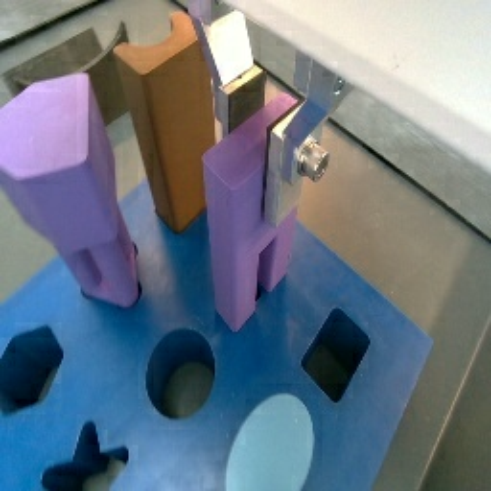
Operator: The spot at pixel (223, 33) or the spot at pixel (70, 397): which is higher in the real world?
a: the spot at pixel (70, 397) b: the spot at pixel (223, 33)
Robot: b
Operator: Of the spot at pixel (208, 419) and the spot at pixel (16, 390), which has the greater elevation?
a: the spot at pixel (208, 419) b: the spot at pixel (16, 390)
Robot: a
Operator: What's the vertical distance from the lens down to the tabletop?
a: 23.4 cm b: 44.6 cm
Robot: a
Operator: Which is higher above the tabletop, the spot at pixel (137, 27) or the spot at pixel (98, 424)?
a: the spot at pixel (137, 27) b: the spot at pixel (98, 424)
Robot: b
